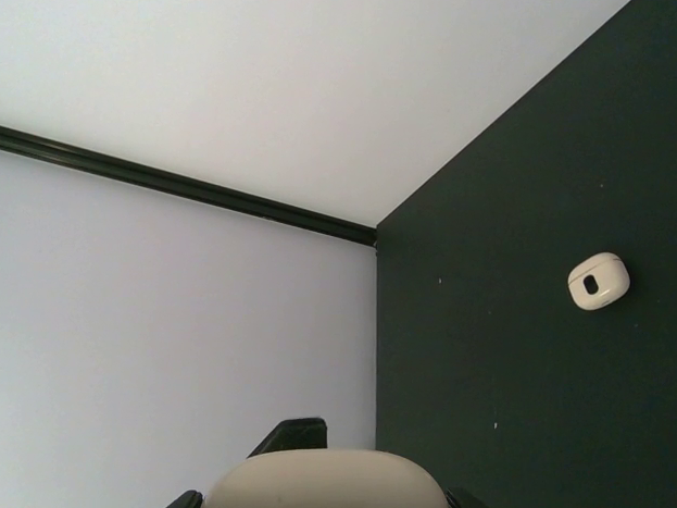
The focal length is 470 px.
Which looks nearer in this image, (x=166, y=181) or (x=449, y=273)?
(x=449, y=273)

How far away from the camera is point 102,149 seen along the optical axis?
77.2 cm

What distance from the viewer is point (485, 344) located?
0.58m

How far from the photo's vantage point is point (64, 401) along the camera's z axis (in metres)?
0.65

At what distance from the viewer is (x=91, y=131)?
73.2 centimetres

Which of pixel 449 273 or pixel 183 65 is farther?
pixel 449 273

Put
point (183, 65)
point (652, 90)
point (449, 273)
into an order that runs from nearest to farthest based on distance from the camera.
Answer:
point (652, 90), point (183, 65), point (449, 273)

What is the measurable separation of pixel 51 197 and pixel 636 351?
81.8cm

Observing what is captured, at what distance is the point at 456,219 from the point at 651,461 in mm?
391

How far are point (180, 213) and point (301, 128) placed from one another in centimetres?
28.6

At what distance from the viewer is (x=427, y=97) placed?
656mm

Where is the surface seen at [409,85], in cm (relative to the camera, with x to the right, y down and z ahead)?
(9.5, -22.7, 63.8)

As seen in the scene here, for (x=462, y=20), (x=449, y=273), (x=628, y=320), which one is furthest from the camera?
(x=449, y=273)

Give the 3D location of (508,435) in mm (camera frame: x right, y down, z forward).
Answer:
(183, 196, 515)

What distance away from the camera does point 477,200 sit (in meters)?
0.67

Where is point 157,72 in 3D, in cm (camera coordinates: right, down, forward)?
(-24.6, -24.6, 62.5)

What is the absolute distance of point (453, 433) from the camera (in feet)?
1.95

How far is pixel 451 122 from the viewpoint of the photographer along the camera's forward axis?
69.7 centimetres

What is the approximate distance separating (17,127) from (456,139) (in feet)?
2.29

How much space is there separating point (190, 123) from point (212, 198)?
175 mm

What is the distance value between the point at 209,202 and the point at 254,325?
24.3cm

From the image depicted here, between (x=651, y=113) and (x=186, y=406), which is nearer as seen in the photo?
(x=651, y=113)

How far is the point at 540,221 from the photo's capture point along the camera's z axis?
0.55 metres
